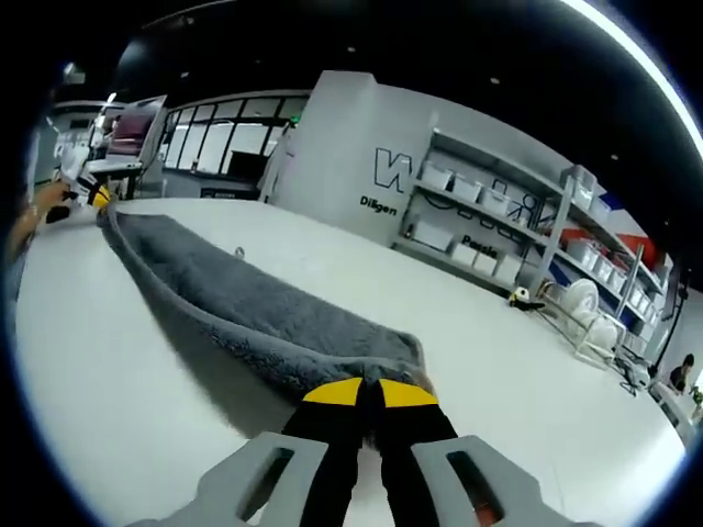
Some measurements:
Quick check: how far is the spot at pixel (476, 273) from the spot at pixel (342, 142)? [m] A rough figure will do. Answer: 2.1 metres
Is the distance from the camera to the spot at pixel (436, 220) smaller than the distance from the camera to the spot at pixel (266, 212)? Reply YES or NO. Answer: NO
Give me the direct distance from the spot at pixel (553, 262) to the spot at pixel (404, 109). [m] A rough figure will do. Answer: 2.7 metres
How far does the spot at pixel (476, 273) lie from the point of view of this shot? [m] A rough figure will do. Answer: 2.1 metres
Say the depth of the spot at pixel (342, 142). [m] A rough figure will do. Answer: 2.5 metres
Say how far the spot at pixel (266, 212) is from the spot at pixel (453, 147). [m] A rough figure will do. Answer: 2.1 metres
